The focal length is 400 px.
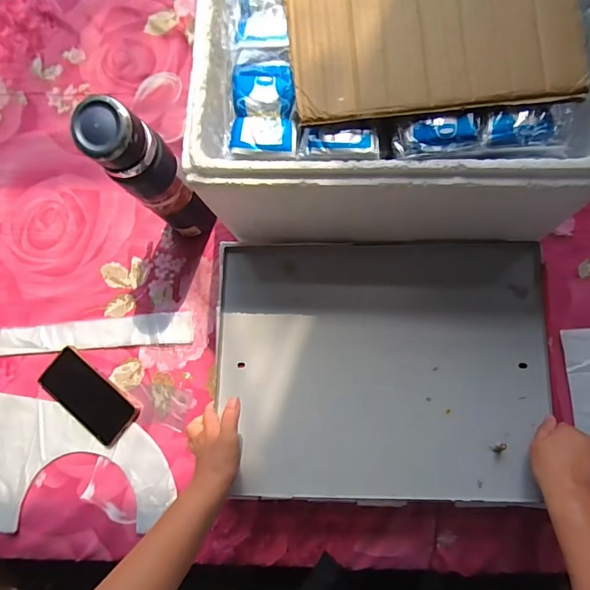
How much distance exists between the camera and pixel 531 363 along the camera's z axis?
0.482 metres

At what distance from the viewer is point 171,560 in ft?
1.182

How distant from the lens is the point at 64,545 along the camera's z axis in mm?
622

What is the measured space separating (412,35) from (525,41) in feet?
0.346

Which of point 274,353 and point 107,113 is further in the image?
point 274,353

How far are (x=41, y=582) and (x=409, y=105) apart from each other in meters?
1.028

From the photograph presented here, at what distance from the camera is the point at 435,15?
40.3 centimetres

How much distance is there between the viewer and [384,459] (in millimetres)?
481

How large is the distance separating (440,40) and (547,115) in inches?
4.90

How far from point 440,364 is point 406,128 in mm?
283

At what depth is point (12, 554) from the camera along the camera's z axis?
0.621 m

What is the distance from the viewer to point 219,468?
423 mm

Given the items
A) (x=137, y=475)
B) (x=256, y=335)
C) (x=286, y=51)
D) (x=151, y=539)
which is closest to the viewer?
(x=151, y=539)

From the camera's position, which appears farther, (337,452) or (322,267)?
(322,267)

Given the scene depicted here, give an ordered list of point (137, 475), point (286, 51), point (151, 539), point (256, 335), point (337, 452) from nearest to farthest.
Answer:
point (151, 539), point (286, 51), point (337, 452), point (256, 335), point (137, 475)

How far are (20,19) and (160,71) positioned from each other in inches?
10.22

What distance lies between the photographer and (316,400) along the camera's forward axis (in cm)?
52.1

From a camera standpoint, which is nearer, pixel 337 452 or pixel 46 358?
pixel 337 452

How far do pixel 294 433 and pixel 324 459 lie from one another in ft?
0.167

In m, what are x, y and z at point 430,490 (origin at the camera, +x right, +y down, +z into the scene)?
(0.167, 0.241, 0.460)

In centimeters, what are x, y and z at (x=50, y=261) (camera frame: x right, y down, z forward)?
(-39.6, -5.0, 72.0)

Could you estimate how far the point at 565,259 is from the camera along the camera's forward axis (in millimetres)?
575

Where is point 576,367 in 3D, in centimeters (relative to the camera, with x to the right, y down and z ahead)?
(40.9, 10.6, 53.7)
